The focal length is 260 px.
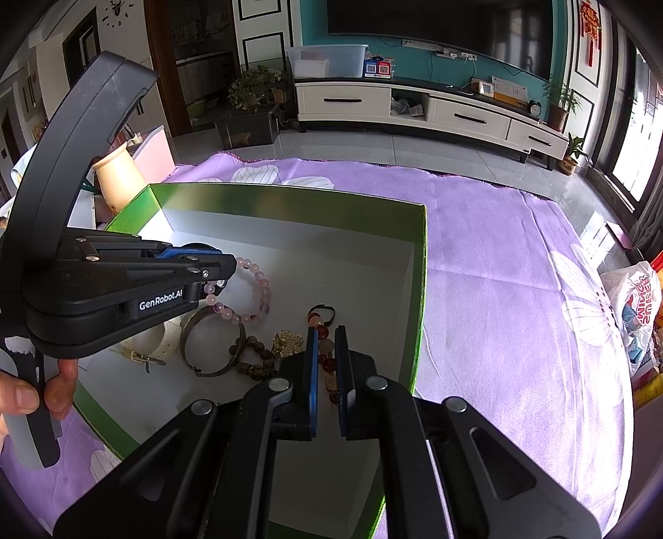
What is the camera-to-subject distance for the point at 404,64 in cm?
129.7

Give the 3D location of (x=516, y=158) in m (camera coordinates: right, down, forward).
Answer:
(1.389, -0.818, 1.371)

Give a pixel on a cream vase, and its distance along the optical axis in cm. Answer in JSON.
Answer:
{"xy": [118, 178], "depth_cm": 22.9}

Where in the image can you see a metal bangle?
[216, 373]

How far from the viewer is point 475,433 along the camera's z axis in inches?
1.95

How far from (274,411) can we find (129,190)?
1.115 feet

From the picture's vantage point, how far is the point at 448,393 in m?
0.149

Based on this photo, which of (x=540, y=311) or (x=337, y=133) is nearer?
(x=540, y=311)

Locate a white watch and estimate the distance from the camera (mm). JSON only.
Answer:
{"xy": [145, 340], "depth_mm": 177}

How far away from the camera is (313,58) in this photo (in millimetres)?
1164

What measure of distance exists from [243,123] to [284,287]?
1.582 metres

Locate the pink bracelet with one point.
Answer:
(263, 290)

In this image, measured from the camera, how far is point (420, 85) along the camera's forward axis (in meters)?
1.214

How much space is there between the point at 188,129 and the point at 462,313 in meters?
2.903

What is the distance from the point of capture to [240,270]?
22.7 cm

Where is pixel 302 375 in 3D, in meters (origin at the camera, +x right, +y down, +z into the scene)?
(-0.009, 0.036, 0.081)

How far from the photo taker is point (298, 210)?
19.6cm

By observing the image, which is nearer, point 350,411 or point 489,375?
point 350,411

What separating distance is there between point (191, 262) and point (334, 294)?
116 mm

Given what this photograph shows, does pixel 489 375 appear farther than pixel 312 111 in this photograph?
No

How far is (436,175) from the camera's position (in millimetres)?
333
